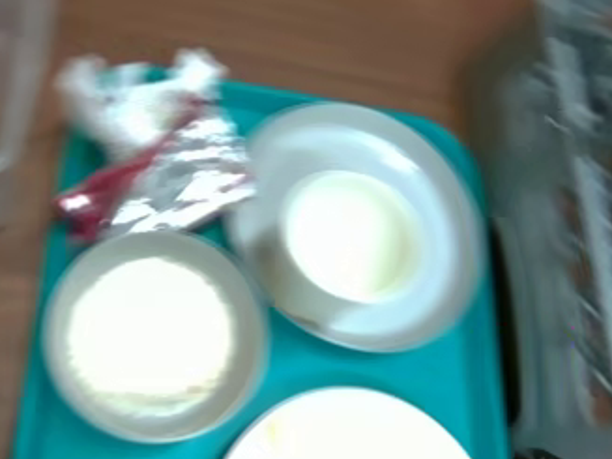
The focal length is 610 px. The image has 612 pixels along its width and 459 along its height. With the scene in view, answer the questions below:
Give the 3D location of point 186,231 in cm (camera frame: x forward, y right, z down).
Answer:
(36.8, -7.4, 0.1)

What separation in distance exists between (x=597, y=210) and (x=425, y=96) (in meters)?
0.185

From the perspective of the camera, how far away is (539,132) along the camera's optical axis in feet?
1.483

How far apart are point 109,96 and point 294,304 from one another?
0.551 ft

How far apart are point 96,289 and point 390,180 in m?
0.236

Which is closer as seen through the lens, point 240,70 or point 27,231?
point 27,231

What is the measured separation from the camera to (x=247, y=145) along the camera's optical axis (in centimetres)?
43.5

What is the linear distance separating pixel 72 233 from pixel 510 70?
34.7 cm

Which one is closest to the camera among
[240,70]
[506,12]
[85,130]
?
[85,130]

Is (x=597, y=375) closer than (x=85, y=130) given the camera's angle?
Yes

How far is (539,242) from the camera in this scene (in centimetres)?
43.1

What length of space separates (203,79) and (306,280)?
0.153m

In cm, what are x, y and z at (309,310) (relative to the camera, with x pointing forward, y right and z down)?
(37.4, 0.1, 4.9)

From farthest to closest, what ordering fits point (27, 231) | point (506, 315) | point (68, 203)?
point (506, 315) > point (27, 231) > point (68, 203)

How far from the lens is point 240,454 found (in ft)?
1.131

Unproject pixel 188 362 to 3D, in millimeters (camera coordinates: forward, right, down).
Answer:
(359, -71, 80)

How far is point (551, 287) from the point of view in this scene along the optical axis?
1.363 feet

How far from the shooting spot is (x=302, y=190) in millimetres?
343

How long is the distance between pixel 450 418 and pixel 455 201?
0.522 ft

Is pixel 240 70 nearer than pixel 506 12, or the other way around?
pixel 240 70

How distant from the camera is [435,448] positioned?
394mm

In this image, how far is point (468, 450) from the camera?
1.356 feet

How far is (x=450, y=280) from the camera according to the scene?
45.6cm
